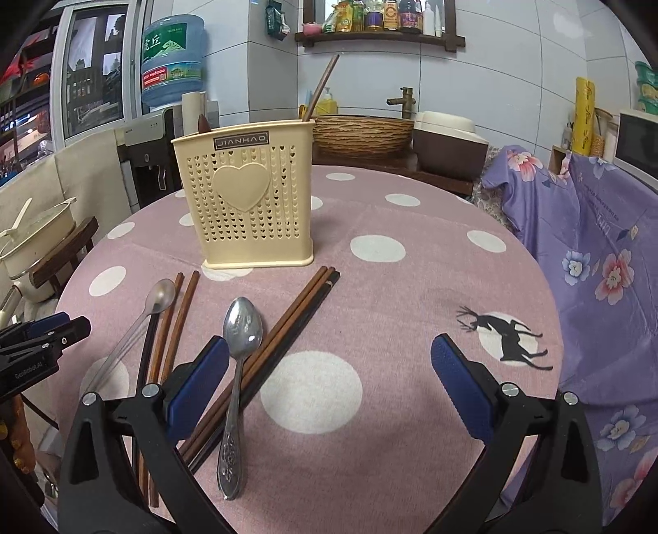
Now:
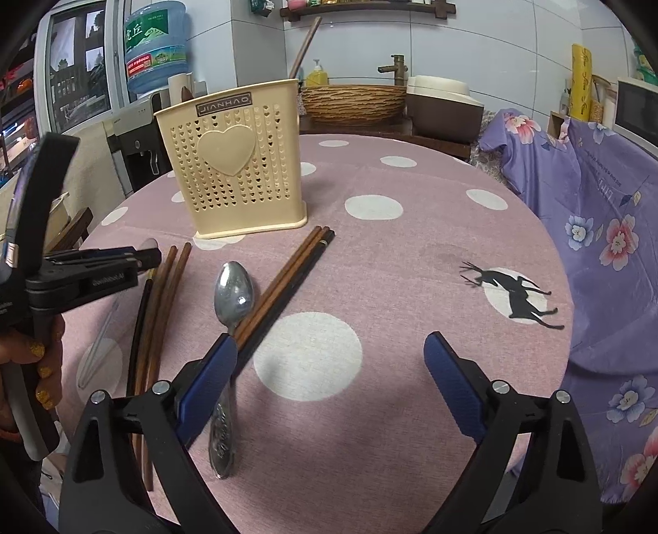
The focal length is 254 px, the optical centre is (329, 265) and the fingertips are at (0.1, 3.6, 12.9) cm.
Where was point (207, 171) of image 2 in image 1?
[220, 205]
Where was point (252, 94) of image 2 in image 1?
[269, 133]
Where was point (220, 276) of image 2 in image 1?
[229, 310]
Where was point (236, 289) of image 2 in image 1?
[246, 326]
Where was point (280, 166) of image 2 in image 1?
[291, 206]
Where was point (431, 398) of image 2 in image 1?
[423, 435]
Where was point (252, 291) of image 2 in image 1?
[261, 329]
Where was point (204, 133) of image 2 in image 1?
[220, 167]
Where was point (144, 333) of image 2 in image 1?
[152, 358]
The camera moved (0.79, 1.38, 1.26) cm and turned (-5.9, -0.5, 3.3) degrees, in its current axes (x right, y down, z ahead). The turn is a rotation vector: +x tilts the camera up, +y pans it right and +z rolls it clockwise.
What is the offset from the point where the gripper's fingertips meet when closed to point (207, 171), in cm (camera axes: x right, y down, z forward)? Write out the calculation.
In image 1: (220, 205)
Lens distortion: too large to triangulate
Estimated depth ≈ 21.6 cm
Right of the camera ≈ -12.1 cm
Down from the camera ≈ -9.2 cm
Offset = (right, down, depth) - fingertips = (-12.1, -9.2, 21.6) - (0.1, 3.6, 12.9) = (-12.2, -12.8, 8.7) cm
Would closing now pinch that exact spot? no
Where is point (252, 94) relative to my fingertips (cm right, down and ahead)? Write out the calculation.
In image 1: (269, 133)
Lens distortion: too large to triangulate
Estimated depth ≈ 17.2 cm
Right of the camera ≈ -6.6 cm
Down from the camera ≈ -14.5 cm
Offset = (right, down, depth) - fingertips = (-6.6, -14.5, 17.2) - (0.1, 3.6, 12.9) = (-6.7, -18.1, 4.3) cm
Would closing now pinch that exact spot? no
